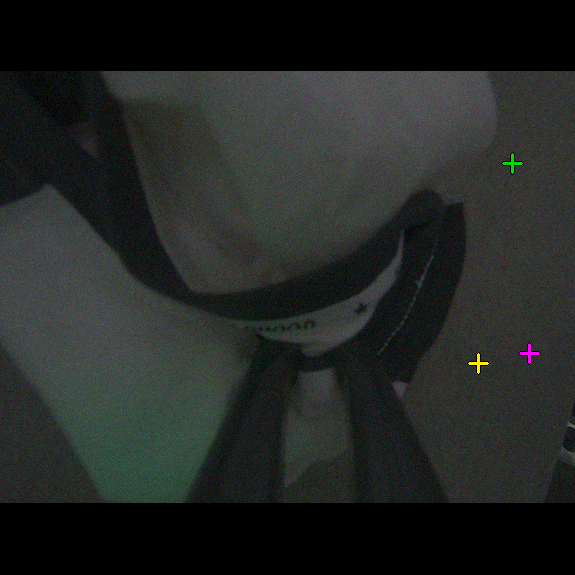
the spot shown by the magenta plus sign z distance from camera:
12.5 cm
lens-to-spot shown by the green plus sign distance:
14.0 cm
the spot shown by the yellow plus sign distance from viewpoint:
12.0 cm
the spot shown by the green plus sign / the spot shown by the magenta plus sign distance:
9.5 cm
